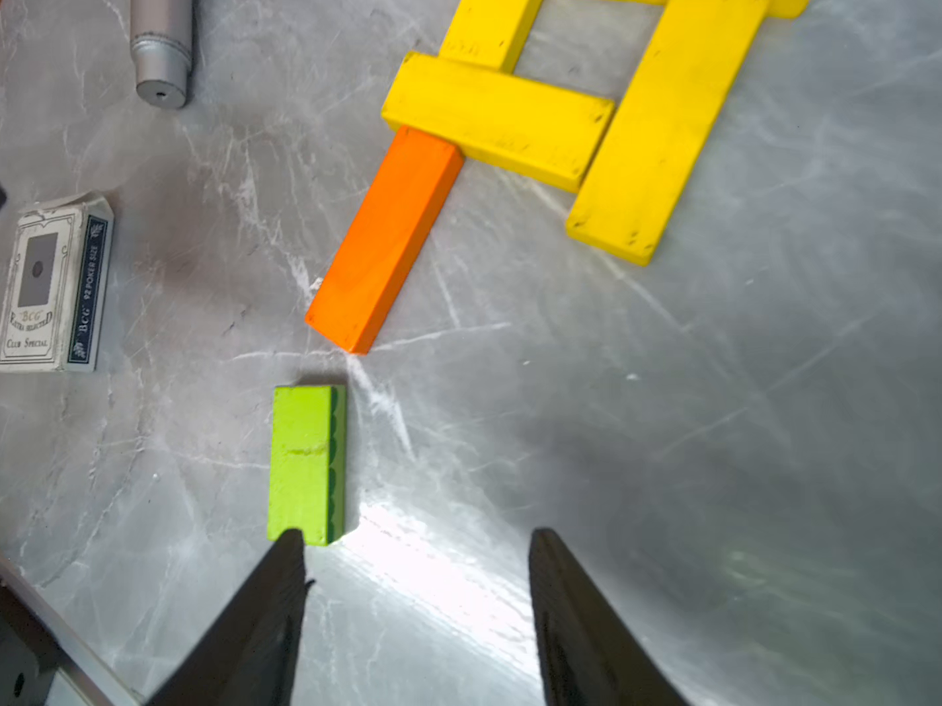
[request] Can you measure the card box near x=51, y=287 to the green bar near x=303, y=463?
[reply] About 193mm.
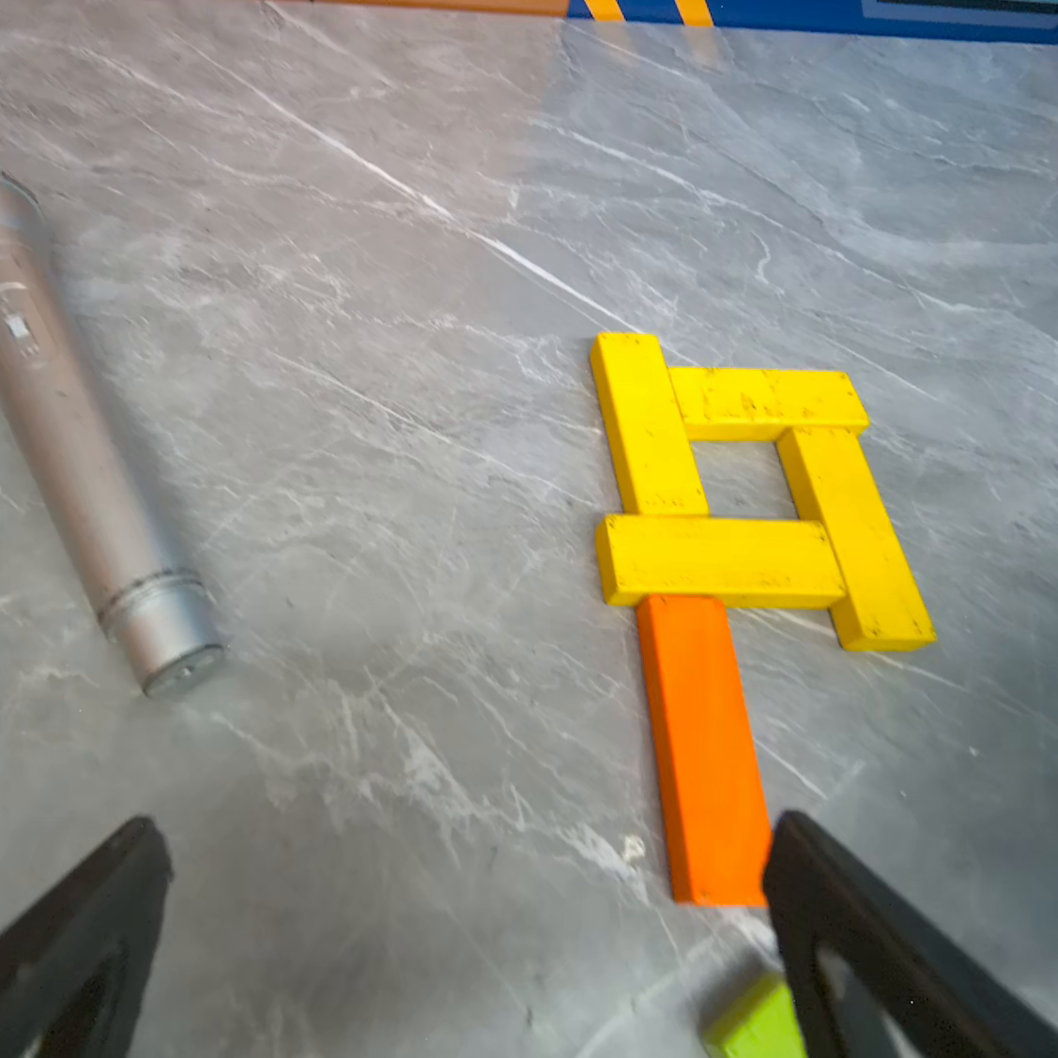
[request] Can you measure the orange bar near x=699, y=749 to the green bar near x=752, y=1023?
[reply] About 66mm.
